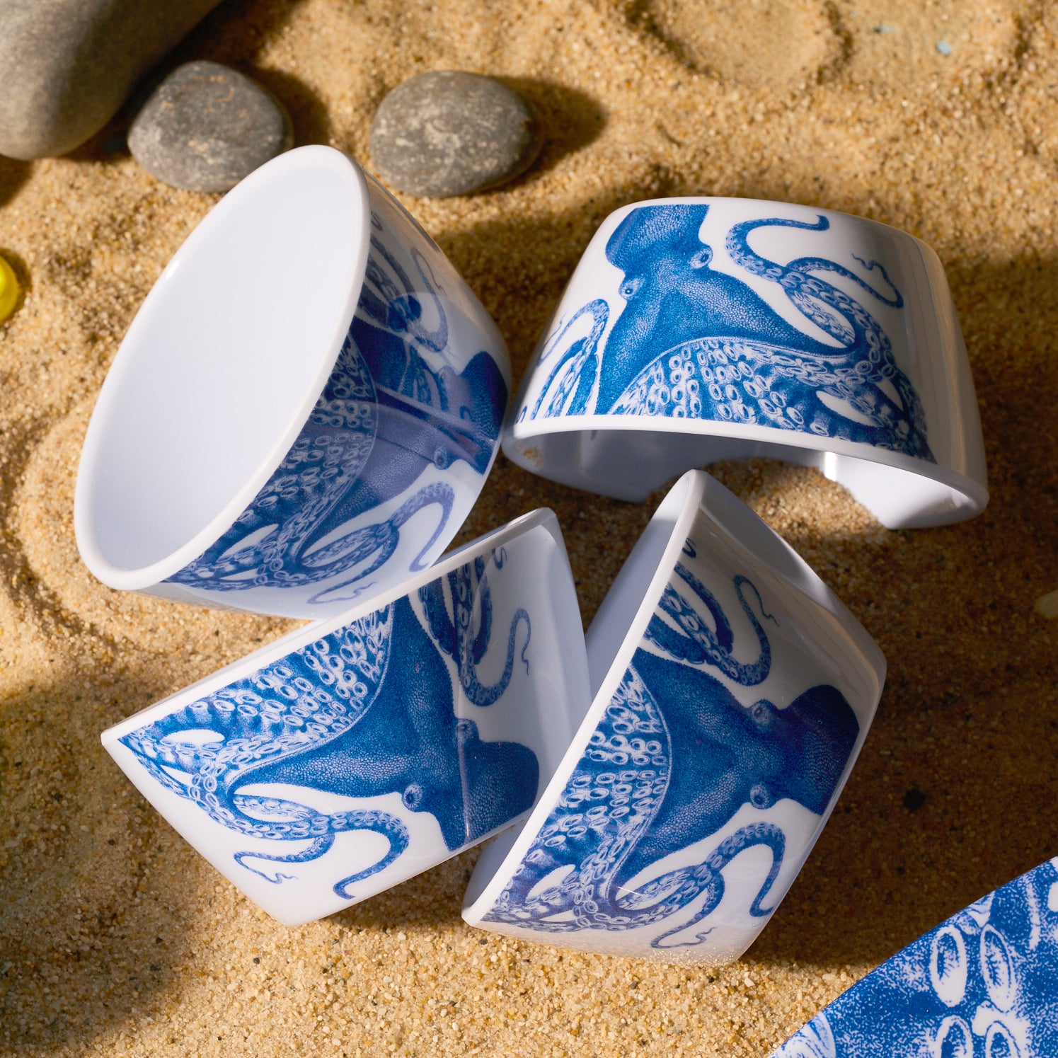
The camera is separated from the gray pebble near (452, 136) by 0.269 meters.
The physical width of the gray pebble near (452, 136) comes out to 0.031 meters.
